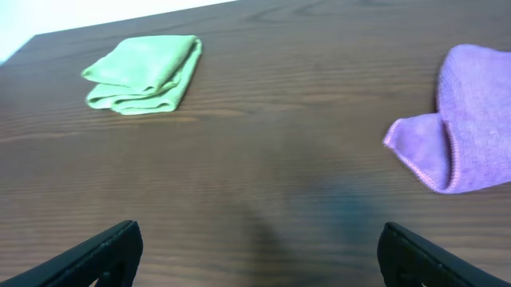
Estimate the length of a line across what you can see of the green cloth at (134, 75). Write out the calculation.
Actual span ≈ 14.7 cm
Endpoints: (88, 80), (193, 70)
Span in pixels = sqrt((193 - 88)^2 + (80 - 70)^2) = 105 px
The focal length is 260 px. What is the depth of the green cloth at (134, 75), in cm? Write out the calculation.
Distance = focal length * actual span / span in pixels = 260 * 14.7 / 105 = 36.4 cm
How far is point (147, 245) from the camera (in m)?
0.23
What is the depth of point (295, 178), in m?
0.24
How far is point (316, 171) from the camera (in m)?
0.25
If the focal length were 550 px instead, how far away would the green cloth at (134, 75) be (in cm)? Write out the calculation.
Distance = focal length * actual span / span in pixels = 550 * 14.7 / 105 = 77.0 cm
